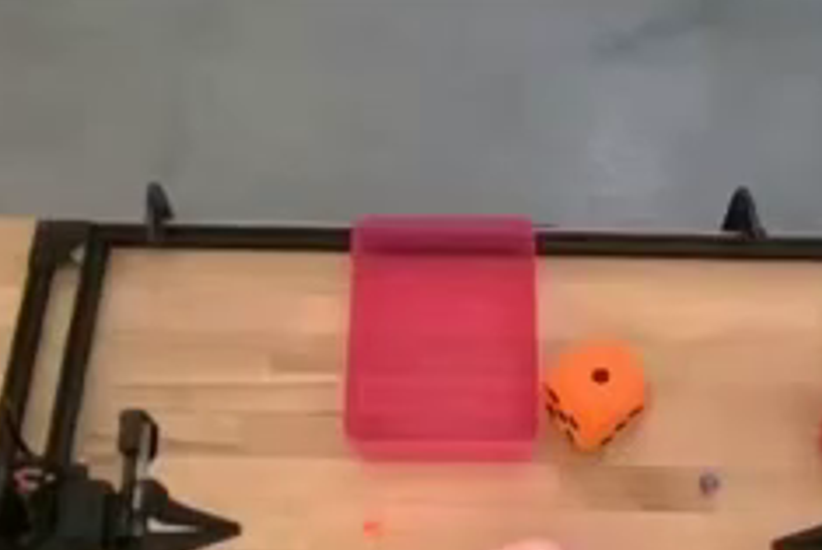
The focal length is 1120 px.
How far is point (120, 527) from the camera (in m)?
0.88
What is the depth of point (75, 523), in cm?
80.0
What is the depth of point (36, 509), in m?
0.86
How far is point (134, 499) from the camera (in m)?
0.89
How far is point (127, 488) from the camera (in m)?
0.87
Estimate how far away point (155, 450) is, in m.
0.92
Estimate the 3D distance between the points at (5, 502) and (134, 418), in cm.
11.8
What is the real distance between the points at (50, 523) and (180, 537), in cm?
9.7
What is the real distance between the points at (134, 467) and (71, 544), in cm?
10.1
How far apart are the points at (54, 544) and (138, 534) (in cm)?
6.3
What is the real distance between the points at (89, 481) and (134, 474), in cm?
7.4
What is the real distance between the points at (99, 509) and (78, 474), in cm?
3.0
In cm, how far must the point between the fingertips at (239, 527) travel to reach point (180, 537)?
4.7
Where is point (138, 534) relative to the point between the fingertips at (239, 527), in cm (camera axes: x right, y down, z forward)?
-7.8, 0.5, -1.0
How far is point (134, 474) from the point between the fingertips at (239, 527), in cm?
9.3
